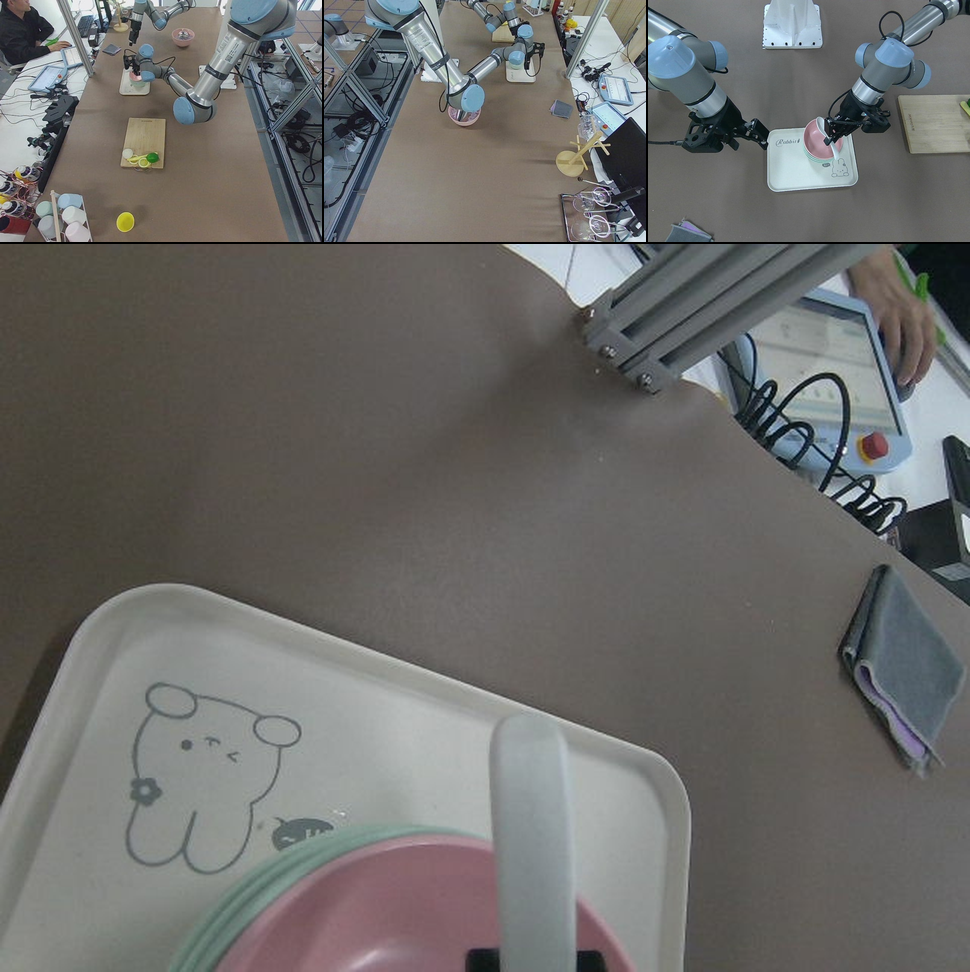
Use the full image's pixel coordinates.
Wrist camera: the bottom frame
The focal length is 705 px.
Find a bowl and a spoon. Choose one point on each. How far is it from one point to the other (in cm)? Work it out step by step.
Bowl: pixel (411, 917), depth ≈ 24.5 cm
Spoon: pixel (531, 837), depth ≈ 13.6 cm
Difference in the image plane ≈ 7.2 cm
Depth difference = 24.5 - 13.6 = 10.9 cm
Total distance = √(difference in the image plane² + depth difference²) = √(7.2² + 10.9²) = 13.1 cm
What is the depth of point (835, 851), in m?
0.470
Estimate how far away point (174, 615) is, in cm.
27.0
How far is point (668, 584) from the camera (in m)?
0.439
